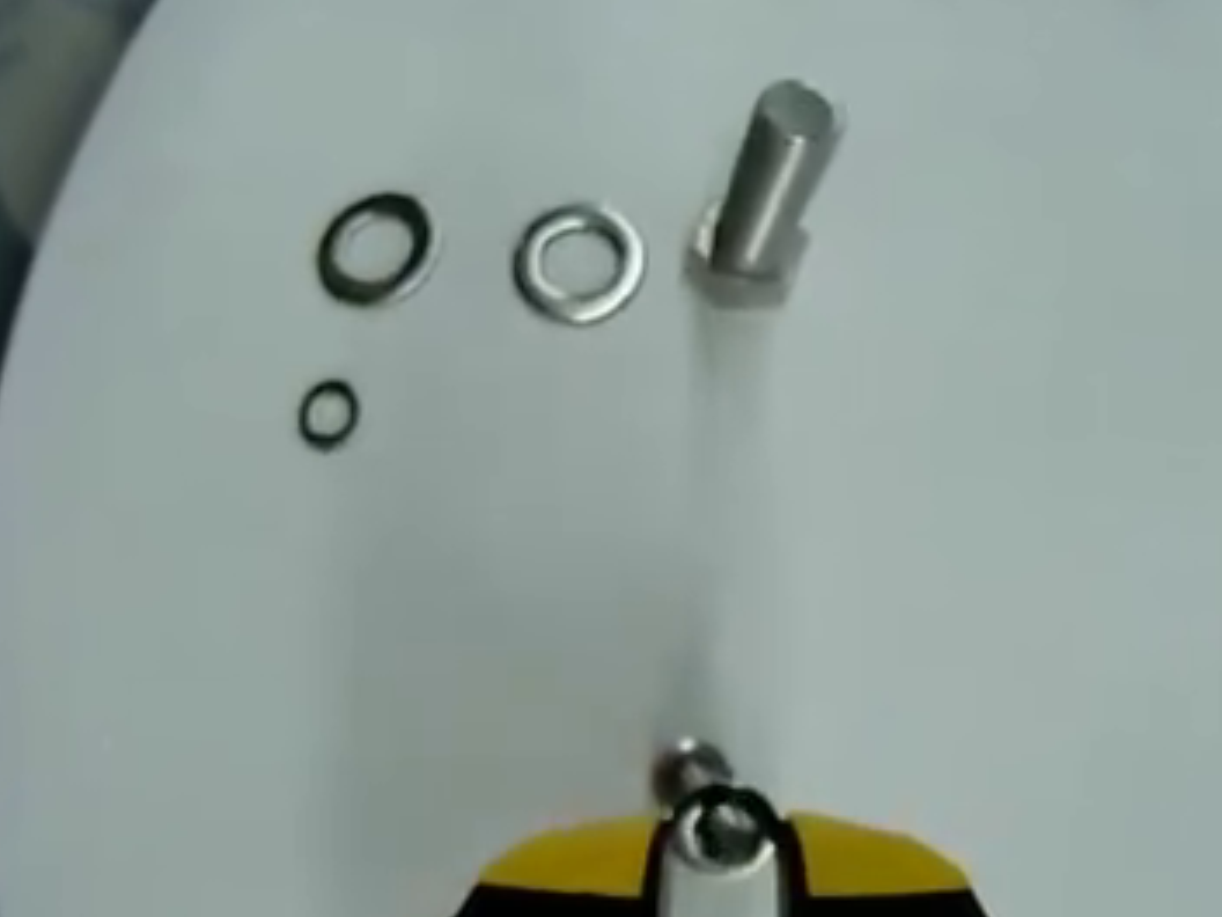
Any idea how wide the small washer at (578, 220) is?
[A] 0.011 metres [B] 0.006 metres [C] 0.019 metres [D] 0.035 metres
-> D
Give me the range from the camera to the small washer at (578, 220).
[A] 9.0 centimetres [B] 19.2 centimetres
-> B
